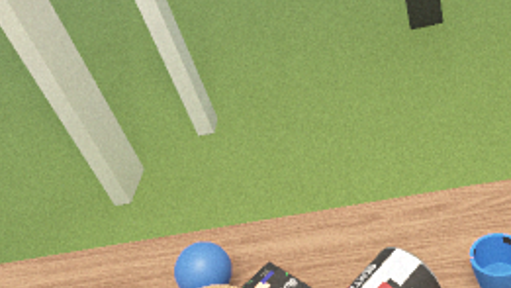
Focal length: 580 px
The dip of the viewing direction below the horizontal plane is 34°.
